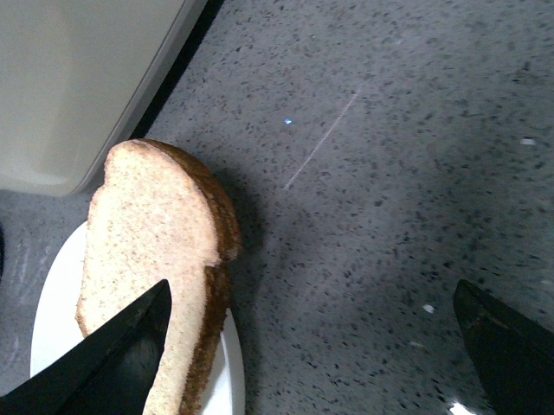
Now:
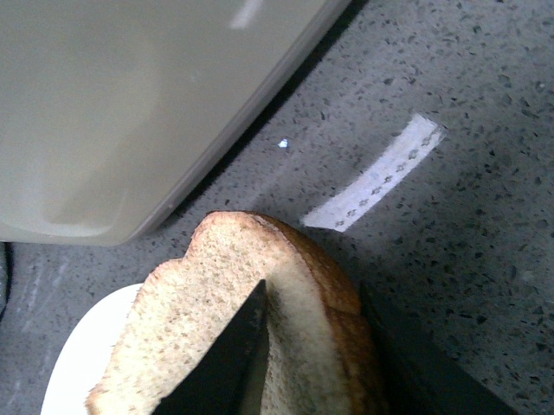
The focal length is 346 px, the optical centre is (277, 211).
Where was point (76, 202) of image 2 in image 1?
[44, 151]
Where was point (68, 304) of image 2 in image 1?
[52, 265]
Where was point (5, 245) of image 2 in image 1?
out of view
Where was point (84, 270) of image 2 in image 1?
[63, 234]
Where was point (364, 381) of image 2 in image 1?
moved
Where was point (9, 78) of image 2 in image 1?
out of view
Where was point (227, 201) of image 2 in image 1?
hidden
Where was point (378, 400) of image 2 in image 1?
on the gripper
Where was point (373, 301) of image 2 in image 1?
on the gripper
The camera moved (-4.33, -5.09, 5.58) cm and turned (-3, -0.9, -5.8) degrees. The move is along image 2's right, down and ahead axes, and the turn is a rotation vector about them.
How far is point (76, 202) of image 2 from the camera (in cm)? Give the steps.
Match in image 1: (44, 151)
Lens distortion: small
Corrected for the turn = (44, 151) rotated by (3, 0.9, 5.8) degrees = (57, 110)
Parallax in y = 110 - 202 = -92 px
Pixels from centre = 110 - 211 = -101 px
Depth = (focal length * move down - pixels from centre * move ahead) / parallax = (346 * (-5.09) - (-101) * 5.58) / (-92) = (-1761.14 - (-563.58)) / (-92) = -1197.56 / (-92) = 13.0 cm
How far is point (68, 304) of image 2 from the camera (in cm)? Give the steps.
Match in image 1: (52, 265)
Lens distortion: small
Corrected for the turn = (52, 265) rotated by (3, 0.9, 5.8) degrees = (57, 224)
Parallax in y = 224 - 304 = -80 px
Pixels from centre = 224 - 211 = 13 px
Depth = (focal length * move down - pixels from centre * move ahead) / parallax = (346 * (-5.09) - 13 * 5.58) / (-80) = (-1761.14 - 72.54) / (-80) = -1833.68 / (-80) = 22.9 cm
